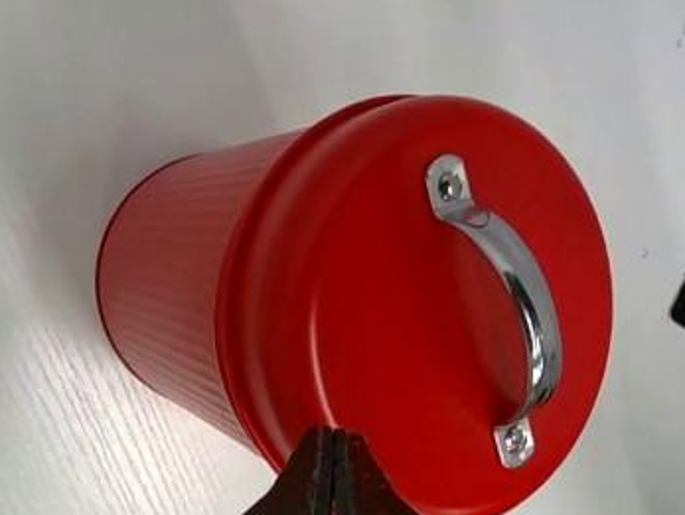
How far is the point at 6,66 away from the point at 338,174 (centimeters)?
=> Approx. 16.9 cm.
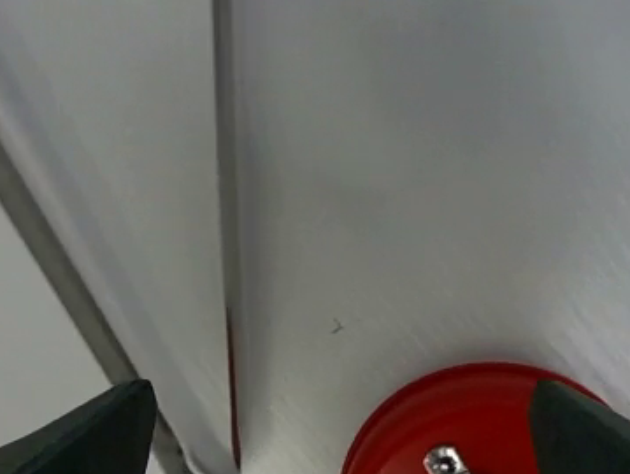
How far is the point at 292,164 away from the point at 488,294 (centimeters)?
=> Approx. 7.8 cm.
